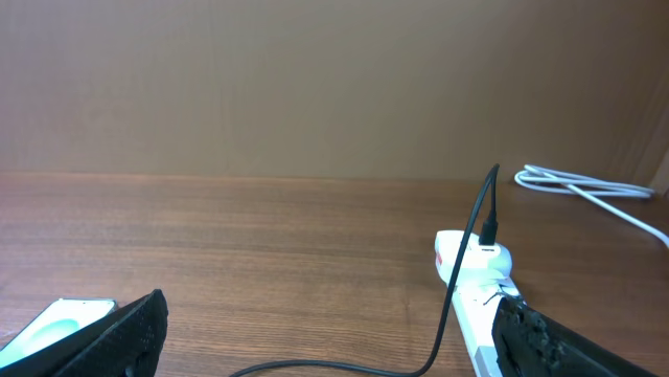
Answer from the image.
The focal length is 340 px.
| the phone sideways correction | left by 255 mm |
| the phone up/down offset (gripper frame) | down by 176 mm |
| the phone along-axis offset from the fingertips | 173 mm |
